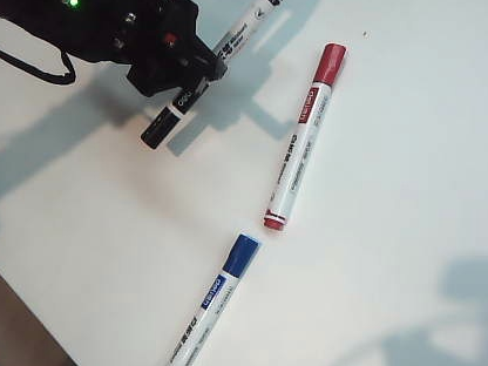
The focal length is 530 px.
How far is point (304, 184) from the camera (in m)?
0.404
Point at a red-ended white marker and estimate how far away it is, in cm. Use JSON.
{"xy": [313, 108], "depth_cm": 39.6}
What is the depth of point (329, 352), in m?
0.380
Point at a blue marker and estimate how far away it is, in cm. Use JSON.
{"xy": [204, 319], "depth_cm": 40.5}
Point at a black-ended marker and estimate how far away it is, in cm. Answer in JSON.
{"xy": [236, 38], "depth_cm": 38.0}
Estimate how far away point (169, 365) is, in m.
0.410
